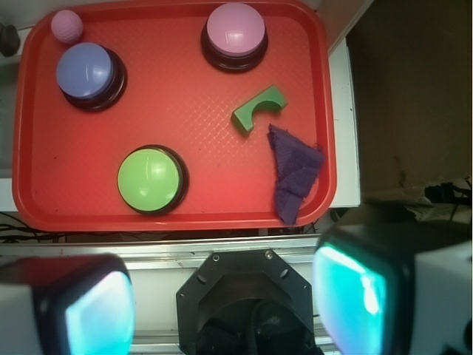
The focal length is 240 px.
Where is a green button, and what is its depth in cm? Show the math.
Pixel: (150, 179)
Opposite edges: (117, 180), (187, 180)
Size in pixels = 187 - 117 = 70 px
Actual size ~ 7.8 cm
Depth = focal length * actual size / size in pixels = 240 * 7.8 / 70 = 26.7 cm
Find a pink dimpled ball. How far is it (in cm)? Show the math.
Pixel: (66, 26)
Opposite edges: (51, 26), (83, 26)
Size in pixels = 83 - 51 = 32 px
Actual size ~ 4.0 cm
Depth = focal length * actual size / size in pixels = 240 * 4.0 / 32 = 30.0 cm
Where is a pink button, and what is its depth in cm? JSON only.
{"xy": [235, 29], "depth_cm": 28.4}
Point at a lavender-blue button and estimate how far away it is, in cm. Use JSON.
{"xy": [85, 69], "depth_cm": 27.8}
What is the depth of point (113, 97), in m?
0.30
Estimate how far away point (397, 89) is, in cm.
30.0
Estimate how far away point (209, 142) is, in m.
0.31
